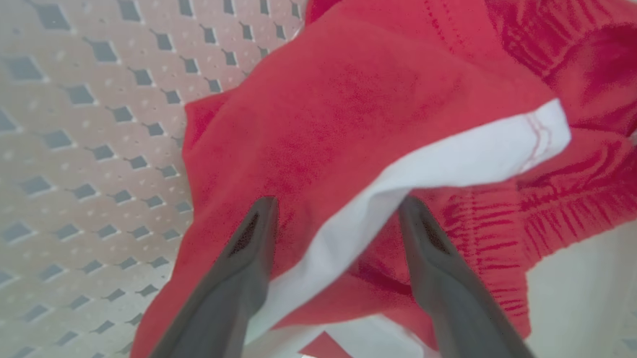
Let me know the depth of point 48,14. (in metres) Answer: It's about 0.086 metres away.
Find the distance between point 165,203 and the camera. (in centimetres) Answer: It's 15.6 centimetres away.
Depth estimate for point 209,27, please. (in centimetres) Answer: 13.3 centimetres, roughly.
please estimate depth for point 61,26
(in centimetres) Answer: I'd estimate 9.1 centimetres.
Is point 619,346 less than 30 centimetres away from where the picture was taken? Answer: yes
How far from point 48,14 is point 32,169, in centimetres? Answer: Looks like 4.3 centimetres.
